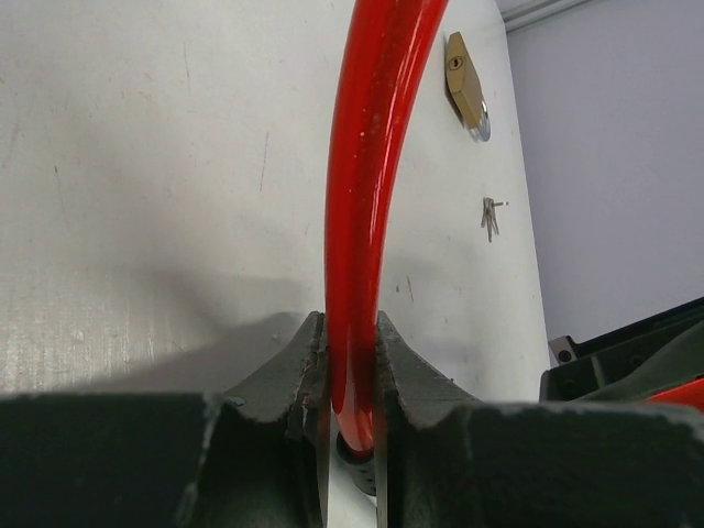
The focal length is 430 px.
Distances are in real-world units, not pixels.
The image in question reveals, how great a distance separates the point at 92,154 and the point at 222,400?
89 millimetres

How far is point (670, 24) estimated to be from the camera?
24.85 inches

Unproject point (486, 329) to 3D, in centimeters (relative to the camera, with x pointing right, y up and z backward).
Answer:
(11.5, -5.2, -36.8)

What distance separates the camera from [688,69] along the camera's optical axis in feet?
2.022

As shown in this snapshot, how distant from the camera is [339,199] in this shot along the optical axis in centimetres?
7.9

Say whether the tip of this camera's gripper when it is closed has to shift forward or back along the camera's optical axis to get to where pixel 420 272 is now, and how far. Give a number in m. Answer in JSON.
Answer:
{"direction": "forward", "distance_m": 0.111}

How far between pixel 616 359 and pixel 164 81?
0.206 metres

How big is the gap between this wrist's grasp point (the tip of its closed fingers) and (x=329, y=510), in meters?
0.072

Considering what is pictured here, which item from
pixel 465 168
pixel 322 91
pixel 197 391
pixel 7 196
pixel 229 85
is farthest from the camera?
pixel 465 168

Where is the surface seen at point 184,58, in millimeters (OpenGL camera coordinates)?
(-50, 63, -128)

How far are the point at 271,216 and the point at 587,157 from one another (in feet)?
2.223

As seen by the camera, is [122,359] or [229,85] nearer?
[122,359]

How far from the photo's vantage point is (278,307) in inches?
5.87

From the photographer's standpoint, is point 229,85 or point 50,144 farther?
point 229,85

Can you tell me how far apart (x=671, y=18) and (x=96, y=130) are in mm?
822

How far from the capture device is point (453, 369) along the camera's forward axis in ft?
0.942

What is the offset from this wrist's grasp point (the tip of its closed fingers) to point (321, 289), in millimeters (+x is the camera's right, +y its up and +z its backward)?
(-12, 10, -22)

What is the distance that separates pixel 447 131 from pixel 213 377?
0.950 feet

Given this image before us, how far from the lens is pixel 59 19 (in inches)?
3.87

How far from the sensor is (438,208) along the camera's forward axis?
30.4 centimetres

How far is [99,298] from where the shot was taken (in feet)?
0.320

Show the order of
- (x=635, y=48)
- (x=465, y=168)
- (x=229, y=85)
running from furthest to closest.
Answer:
(x=635, y=48) > (x=465, y=168) > (x=229, y=85)

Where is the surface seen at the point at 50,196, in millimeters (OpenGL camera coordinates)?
(-65, 15, -92)

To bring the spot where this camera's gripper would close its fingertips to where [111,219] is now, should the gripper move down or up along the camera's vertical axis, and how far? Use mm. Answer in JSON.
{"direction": "up", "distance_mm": 30}

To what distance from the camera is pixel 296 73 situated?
177 mm

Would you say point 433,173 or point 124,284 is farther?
point 433,173
